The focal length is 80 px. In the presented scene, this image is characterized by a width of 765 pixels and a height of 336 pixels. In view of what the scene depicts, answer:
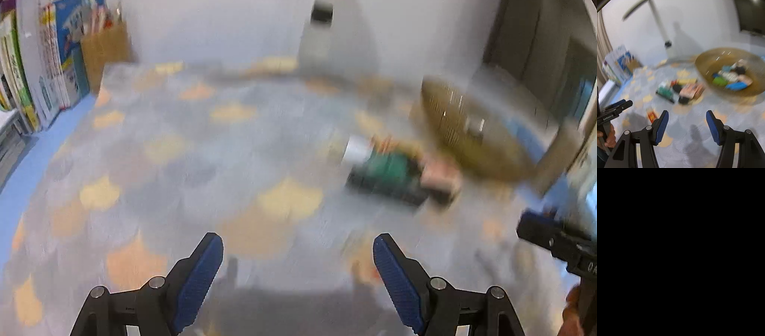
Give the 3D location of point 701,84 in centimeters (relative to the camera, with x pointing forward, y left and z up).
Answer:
(27.2, -7.2, 0.1)

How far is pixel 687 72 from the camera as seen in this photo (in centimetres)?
34.9

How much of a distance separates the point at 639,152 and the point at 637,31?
2.140 ft

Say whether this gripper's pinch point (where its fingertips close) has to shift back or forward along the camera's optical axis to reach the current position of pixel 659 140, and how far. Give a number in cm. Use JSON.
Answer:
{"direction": "back", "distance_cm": 6.1}

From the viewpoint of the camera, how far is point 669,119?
207mm

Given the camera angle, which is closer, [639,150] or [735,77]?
[639,150]

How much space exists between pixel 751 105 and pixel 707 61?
22.2 centimetres

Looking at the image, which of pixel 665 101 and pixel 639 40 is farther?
pixel 639 40

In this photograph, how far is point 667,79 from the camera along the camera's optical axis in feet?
1.142

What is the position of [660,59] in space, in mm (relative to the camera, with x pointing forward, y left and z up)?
(537, 149, 173)

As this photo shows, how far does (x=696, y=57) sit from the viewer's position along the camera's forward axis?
0.384 m

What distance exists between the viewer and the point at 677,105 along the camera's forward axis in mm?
235

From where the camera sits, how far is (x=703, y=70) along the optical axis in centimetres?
26.6

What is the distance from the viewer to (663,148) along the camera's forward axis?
0.144 m

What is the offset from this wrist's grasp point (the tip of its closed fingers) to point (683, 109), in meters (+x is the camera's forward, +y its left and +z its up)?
(0.091, 0.002, -0.025)

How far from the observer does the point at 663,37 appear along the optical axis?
0.416m

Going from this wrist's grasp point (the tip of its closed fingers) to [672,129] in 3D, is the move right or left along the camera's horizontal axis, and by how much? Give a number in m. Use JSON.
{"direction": "left", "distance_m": 0.034}

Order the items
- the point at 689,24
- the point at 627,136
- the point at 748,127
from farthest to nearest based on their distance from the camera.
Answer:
1. the point at 689,24
2. the point at 748,127
3. the point at 627,136

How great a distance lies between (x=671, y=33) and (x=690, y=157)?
527mm

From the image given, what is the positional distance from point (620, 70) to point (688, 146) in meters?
0.687

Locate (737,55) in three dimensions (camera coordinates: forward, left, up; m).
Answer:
(0.250, -0.226, 0.125)

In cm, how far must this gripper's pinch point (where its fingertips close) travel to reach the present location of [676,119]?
9.2

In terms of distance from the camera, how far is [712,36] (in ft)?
1.112

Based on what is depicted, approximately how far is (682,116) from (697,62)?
0.172 m

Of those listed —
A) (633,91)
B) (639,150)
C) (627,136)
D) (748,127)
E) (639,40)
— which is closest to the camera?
(627,136)

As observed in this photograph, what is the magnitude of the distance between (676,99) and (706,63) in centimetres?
17.3
